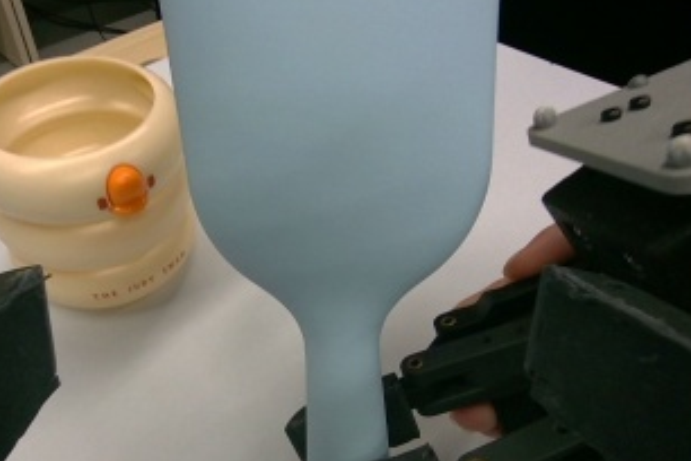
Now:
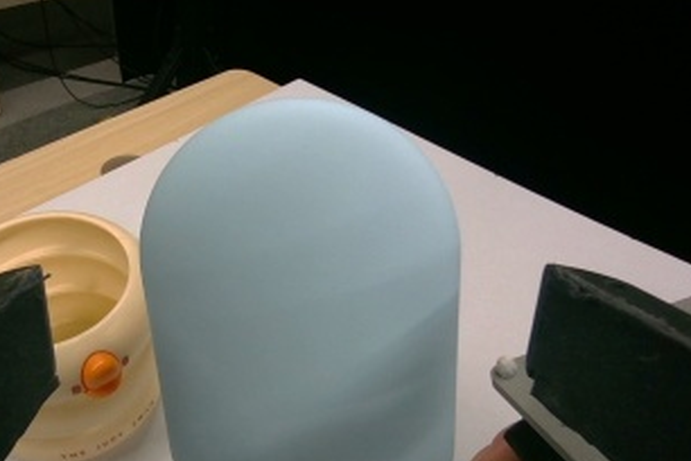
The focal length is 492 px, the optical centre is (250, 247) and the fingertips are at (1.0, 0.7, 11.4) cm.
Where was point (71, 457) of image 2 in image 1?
[103, 298]
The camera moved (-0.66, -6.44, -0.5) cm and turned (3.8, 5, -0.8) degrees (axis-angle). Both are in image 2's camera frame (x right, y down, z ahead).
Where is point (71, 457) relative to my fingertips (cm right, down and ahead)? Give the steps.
Match in image 1: (103, 298)
Lens distortion: small
With the camera's turn undone = (103, 298) rotated by (-3.8, -5, 0.8) degrees = (52, 331)
Shift in y = 331 - 457 = -126 px
Pixels from centre = 331 - 247 = 84 px
Depth = (focal length * move down - pixels from centre * move ahead) / shift = (492 * (-6.44) - 84 * (-0.5)) / (-126) = (-3168.48 - (-42)) / (-126) = -3126.48 / (-126) = 24.8 cm
Right of the camera = (x - centre x) * depth / focal length = (71 - 250) * 24.8 / 492 = -9.0 cm
Down from the camera = (y - centre y) * depth / focal length = (457 - 247) * 24.8 / 492 = 10.6 cm
Offset = (right, down, depth) - fingertips = (-9.0, 10.6, 24.8) - (1.0, 0.7, 11.4) = (-10.0, 9.9, 13.4) cm
Between the fingers? no
